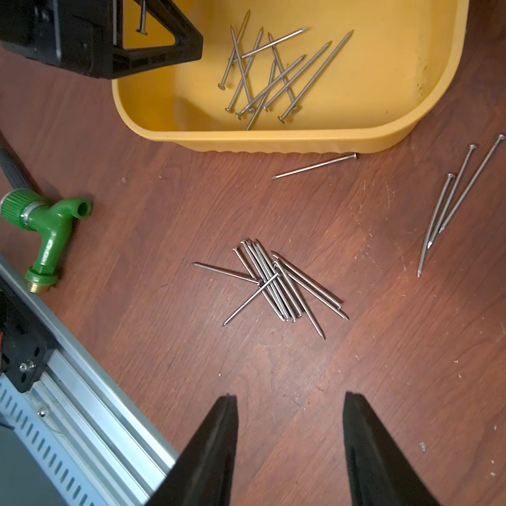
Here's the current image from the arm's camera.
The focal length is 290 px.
lateral correction for the green tap fitting near (50, 225)	left
the green tap fitting near (50, 225) depth from viewpoint	29.9 cm
